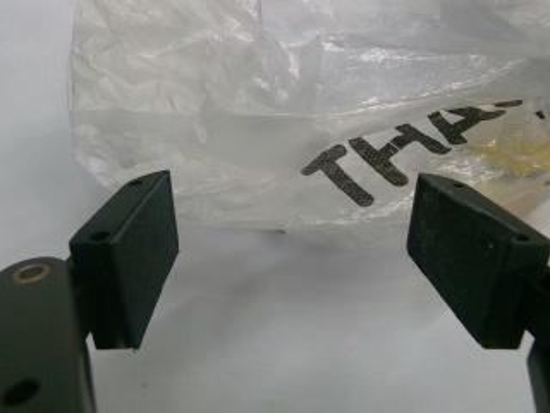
Prompt: Now find how far pixel <545, 241> is from pixel <157, 370>. In centimetres, please.
Response: roughly 11.5 centimeters

Prompt: Could you figure out which of pixel <403, 283> and pixel <157, 370> is farther away?
Response: pixel <403, 283>

Prompt: Which is at a greater distance from the camera, pixel <545, 241> or pixel <272, 374>?
Response: pixel <272, 374>

Prompt: does pixel <220, 314> exceed 31 centimeters in distance from the camera
Reply YES or NO.
Response: NO

Prompt: Tell me how far into the scene pixel <360, 369> sits, measured from the camera. In centimetres, please.
Response: roughly 13.3 centimeters

Prompt: Estimate the real-world distance between pixel <360, 369> and pixel <403, 283>. In centimetres, please.
Response: roughly 4.2 centimeters

Prompt: How far back from the lens is pixel <100, 197>? In centimetres, please.
Response: roughly 15.7 centimeters

Prompt: Length of the straight line joining pixel <272, 374> and pixel <220, 314>? In centimetres, please.
Response: roughly 2.8 centimeters

